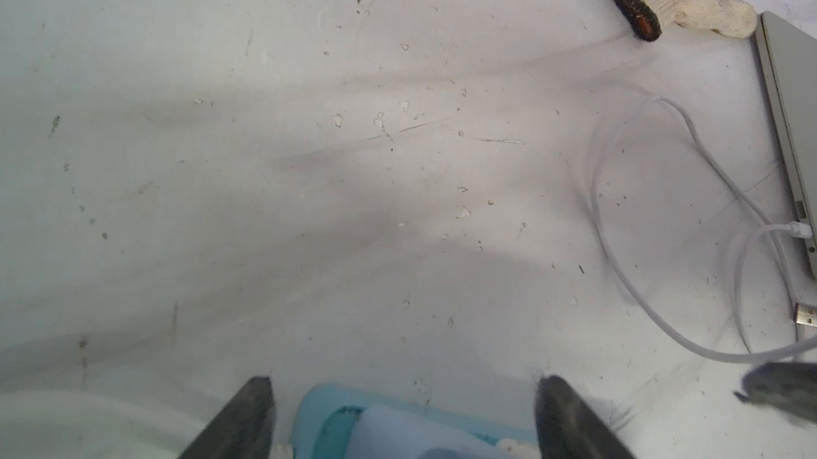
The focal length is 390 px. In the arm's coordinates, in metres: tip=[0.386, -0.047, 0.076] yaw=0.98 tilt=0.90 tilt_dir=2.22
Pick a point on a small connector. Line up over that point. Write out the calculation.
Small connector: pixel (807, 315)
Where the gripper would land: (352, 378)
Error right in the picture ≈ 0.315 m
Error up in the picture ≈ 0.024 m
Picture right, in the arm's axes = (cos(yaw), sin(yaw)) = (cos(0.98), sin(0.98)) = (0.557, 0.830)
Picture up, in the arm's axes = (-sin(yaw), cos(yaw)) = (-0.830, 0.557)
Move = error right · picture right + error up · picture up = 0.315 · (0.557, 0.830) + 0.024 · (-0.830, 0.557) = (0.156, 0.275) m
New position = tip + move = (0.386, -0.047) + (0.156, 0.275) = (0.542, 0.228) m
Length of the move = √(0.156² + 0.275²) = 0.316 m
Lined up already (within 0.02 m)? 0.316 ≥ 0.02, so no
